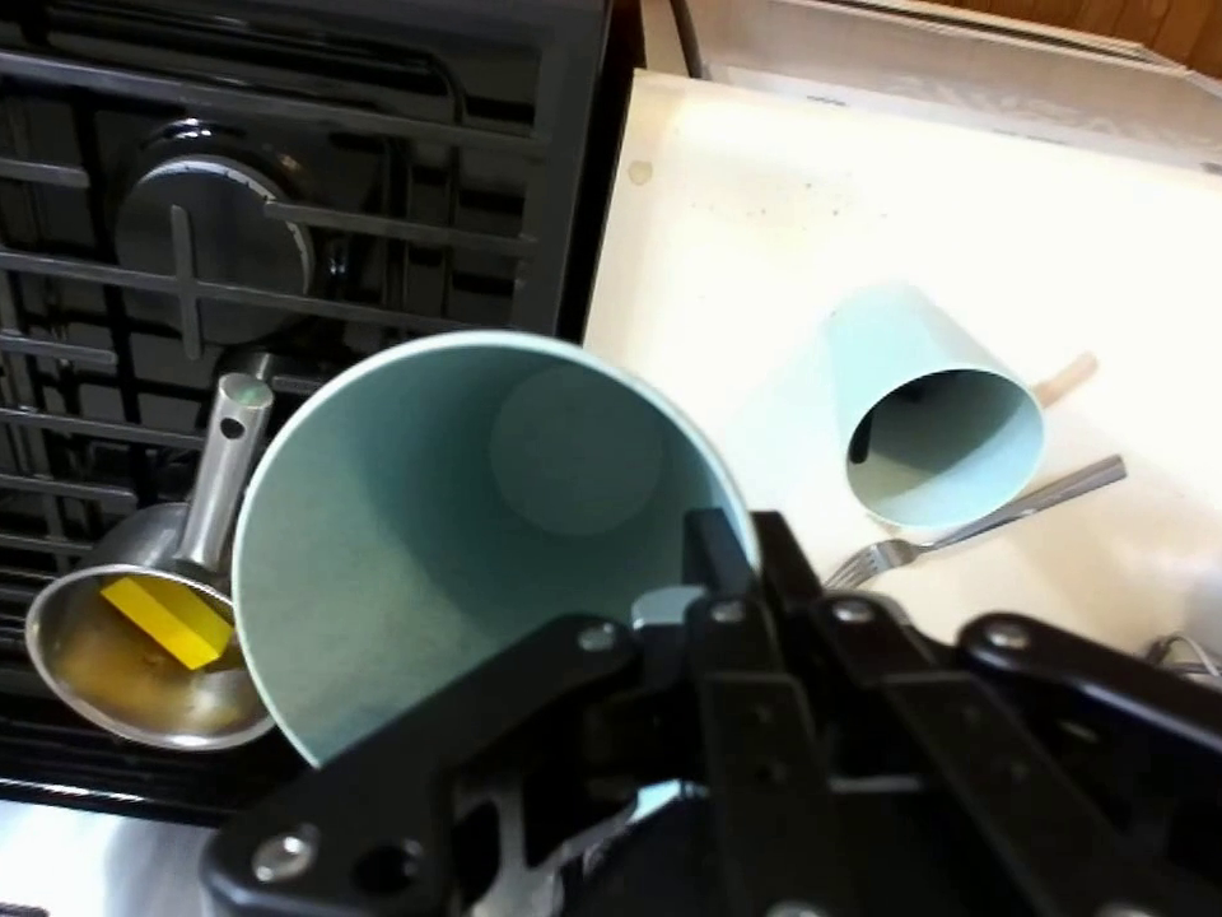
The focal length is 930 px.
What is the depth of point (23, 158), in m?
0.467
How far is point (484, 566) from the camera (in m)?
0.245
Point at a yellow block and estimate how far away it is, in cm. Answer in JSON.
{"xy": [168, 619], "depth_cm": 58.7}
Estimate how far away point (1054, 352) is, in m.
0.533
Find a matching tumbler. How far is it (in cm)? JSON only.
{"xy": [932, 420], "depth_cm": 49.5}
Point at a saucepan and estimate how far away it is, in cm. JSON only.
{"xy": [143, 541], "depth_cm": 54.3}
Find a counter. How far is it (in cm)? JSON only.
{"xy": [740, 243], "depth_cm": 50.2}
